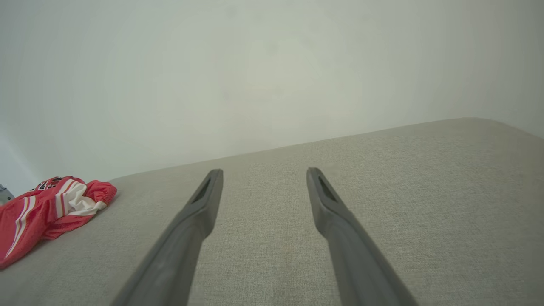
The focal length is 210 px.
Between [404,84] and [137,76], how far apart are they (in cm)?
78.3

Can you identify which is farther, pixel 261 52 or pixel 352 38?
pixel 261 52

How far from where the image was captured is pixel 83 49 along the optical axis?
620 mm

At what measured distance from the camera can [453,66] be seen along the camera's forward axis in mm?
509

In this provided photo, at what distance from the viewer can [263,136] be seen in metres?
0.67

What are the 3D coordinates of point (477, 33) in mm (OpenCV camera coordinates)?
(487, -326, 468)

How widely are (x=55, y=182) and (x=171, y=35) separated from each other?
473 mm

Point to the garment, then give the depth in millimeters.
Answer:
(46, 212), 352 millimeters

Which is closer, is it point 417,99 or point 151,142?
point 417,99

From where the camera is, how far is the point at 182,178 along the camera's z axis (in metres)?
0.45

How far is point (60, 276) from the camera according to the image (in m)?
0.28

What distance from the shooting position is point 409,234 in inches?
8.21

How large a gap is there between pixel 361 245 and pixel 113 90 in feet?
2.86

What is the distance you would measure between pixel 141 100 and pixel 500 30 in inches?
39.60

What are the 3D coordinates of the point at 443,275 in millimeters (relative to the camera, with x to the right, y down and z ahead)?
(144, 91, 171)

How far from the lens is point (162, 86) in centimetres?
64.2

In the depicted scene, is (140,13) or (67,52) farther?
(67,52)

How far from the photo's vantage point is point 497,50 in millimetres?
475
